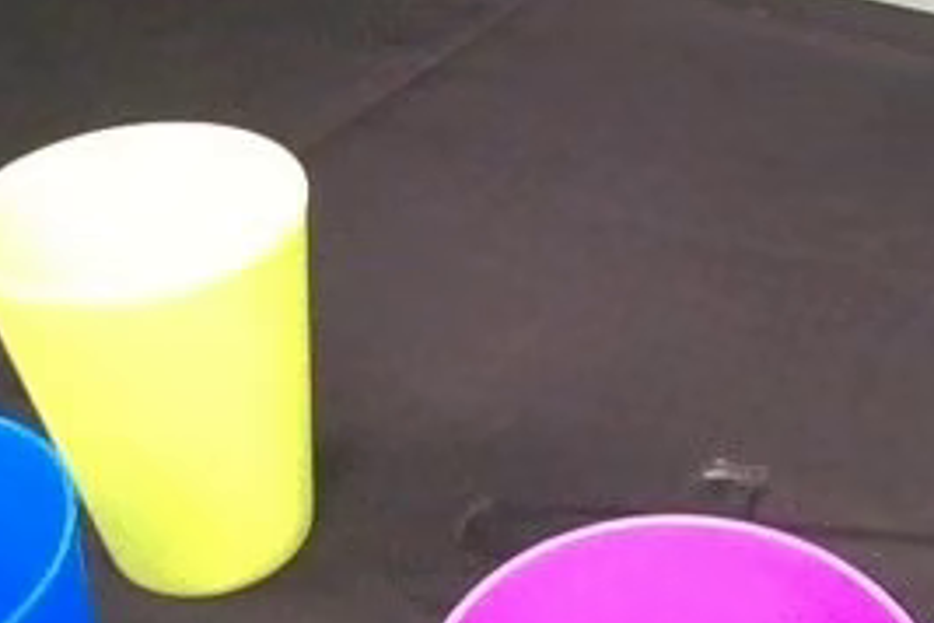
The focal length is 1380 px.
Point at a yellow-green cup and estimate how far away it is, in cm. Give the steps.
Location: (194, 460)
Edge pixels: (127, 127), (136, 579)
Size in pixels = √((136 - 127)² + (579 - 127)²) = 452 px
True size ≈ 9.2 cm
Distance from the camera = focal length · true size / size in pixels = 1380 · 9.2 / 452 = 28.1 cm
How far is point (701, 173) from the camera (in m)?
0.427
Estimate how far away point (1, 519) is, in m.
0.217
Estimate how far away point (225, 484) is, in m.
0.267
